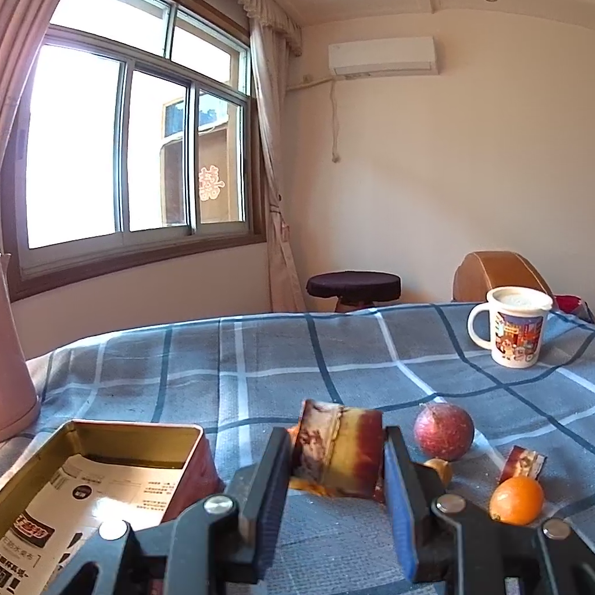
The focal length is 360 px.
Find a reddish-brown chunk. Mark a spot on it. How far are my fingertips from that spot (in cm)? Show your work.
Where the fingertips would meet: pixel (334, 439), depth ≈ 13.1 cm
Reddish-brown chunk: pixel (338, 452), depth ≈ 10.7 cm
Forward = object depth - fingertip depth = 10.7 - 13.1 = -2.4 cm
Right of the fingertips ≈ 0.2 cm
Down from the fingertips ≈ -0.2 cm
Distance = sqrt(forward^2 + right^2 + down^2) = sqrt((-2.4)^2 + 0.2^2 + (-0.2)^2) = 2.4 cm
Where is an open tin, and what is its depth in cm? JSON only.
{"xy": [72, 507], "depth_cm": 20.7}
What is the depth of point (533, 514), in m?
0.193
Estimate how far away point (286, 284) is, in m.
2.480
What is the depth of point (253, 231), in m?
2.296
